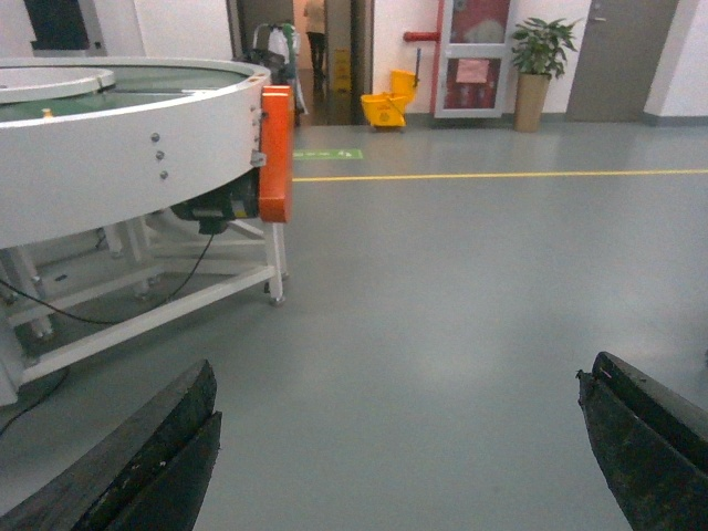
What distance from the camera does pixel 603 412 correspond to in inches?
3.72

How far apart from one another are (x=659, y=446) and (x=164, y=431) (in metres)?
0.087

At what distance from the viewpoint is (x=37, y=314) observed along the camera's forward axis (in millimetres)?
1451

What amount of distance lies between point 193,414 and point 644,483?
86mm

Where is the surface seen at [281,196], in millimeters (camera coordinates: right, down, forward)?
(-263, -253, 1414)

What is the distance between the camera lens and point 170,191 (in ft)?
3.627

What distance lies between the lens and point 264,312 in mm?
1759

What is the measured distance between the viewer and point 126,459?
6.8 centimetres

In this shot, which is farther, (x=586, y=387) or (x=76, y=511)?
(x=586, y=387)

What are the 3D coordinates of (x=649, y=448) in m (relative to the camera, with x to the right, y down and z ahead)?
(0.052, 0.032, 0.081)

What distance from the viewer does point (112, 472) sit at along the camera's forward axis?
0.066 meters

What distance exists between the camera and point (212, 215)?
145.6 centimetres

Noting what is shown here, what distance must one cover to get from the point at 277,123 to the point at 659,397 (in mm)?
1455

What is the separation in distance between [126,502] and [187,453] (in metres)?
0.016

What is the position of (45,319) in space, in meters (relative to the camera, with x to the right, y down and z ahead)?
(-1.135, 0.153, 1.587)

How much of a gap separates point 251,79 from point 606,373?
156.4 centimetres

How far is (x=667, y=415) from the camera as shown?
77 mm

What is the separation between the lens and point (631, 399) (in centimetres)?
8.7
